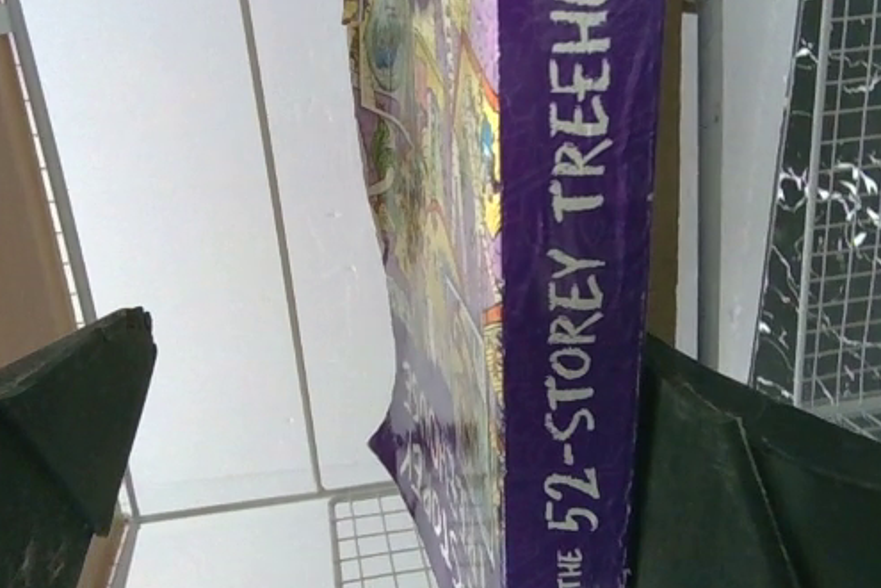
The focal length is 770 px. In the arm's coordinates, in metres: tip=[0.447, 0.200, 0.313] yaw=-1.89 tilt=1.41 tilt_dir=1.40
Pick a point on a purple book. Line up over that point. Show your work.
Purple book: at (581, 161)
Going straight down, the gripper lands at: (361, 331)
Offset right in the picture ≈ 0.019 m
Offset up in the picture ≈ 0.074 m
Picture right, in the arm's axes = (cos(yaw), sin(yaw)) = (cos(-1.89), sin(-1.89)) = (-0.314, -0.949)
Picture up, in the arm's axes = (-sin(yaw), cos(yaw)) = (0.949, -0.314)
Move = offset right · picture right + offset up · picture up = 0.019 · (-0.314, -0.949) + 0.074 · (0.949, -0.314) = (0.064, -0.041) m
Target = tip + move = (0.447, 0.200) + (0.064, -0.041) = (0.511, 0.159) m
Distance to move = √(0.064² + (-0.041)²) = 0.076 m
Already lined up (within 0.02 m)? 0.076 ≥ 0.02, so no
